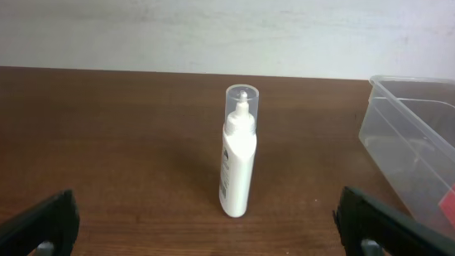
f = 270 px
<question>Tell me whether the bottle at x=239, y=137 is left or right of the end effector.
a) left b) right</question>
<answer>b) right</answer>
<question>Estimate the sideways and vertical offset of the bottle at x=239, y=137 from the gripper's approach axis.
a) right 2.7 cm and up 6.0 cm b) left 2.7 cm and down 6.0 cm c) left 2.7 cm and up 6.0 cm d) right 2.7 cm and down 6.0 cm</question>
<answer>d) right 2.7 cm and down 6.0 cm</answer>
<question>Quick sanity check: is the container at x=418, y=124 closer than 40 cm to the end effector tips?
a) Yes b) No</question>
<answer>a) Yes</answer>
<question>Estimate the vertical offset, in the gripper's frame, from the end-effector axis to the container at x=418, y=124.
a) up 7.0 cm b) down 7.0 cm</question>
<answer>b) down 7.0 cm</answer>
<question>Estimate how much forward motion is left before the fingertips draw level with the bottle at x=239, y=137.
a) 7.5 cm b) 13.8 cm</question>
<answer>b) 13.8 cm</answer>
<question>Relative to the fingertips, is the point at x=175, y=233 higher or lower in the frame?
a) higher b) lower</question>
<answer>b) lower</answer>
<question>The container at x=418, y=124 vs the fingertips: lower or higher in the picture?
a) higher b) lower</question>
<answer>a) higher</answer>
